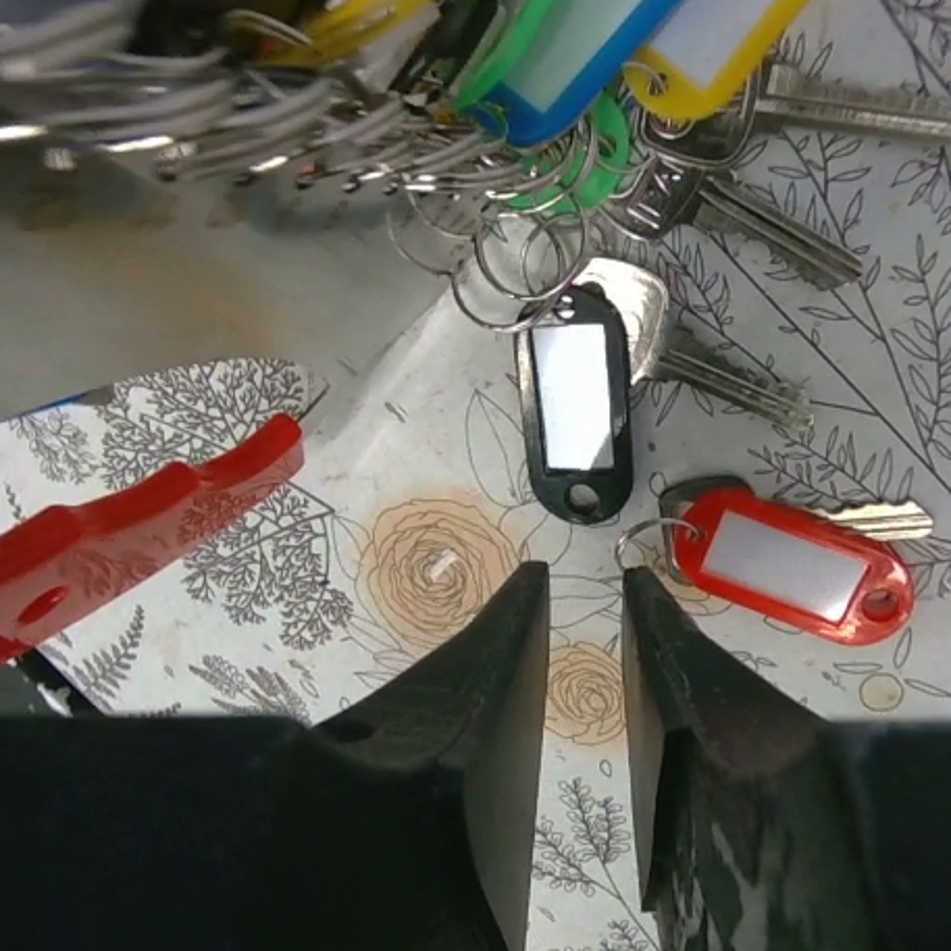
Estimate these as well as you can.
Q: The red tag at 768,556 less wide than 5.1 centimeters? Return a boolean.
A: True
